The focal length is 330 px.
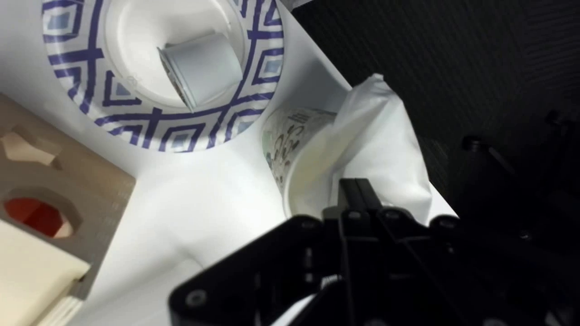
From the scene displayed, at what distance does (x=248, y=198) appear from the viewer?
0.315 meters

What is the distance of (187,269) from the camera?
0.322 m

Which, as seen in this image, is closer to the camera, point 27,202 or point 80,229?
point 80,229

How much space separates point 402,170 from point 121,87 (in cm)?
20.6

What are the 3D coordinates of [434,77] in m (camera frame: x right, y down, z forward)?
(0.515, -0.315, 1.205)

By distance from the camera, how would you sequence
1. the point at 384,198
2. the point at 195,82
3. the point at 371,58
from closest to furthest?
1. the point at 384,198
2. the point at 195,82
3. the point at 371,58

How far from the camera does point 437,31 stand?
1.144 m

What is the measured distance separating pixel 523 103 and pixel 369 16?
762 millimetres

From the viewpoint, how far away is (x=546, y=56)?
1283 mm

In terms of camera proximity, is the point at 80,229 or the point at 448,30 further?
the point at 448,30

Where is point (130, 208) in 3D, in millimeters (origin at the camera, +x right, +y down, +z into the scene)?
(-142, 38, 290)

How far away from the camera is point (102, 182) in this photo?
0.241 metres

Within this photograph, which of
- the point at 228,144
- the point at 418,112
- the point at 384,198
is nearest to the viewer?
the point at 384,198

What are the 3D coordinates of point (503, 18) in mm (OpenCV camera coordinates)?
(749, -518, 1182)

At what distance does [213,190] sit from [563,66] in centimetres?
159.0

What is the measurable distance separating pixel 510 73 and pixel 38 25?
57.96 inches

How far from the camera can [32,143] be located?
22.3cm

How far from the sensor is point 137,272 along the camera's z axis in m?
0.315

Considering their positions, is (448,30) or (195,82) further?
(448,30)

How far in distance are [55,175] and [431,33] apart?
1.212 meters

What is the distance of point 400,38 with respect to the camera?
112.5 centimetres

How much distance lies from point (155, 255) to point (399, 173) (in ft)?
0.808

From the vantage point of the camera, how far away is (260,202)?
1.046 ft
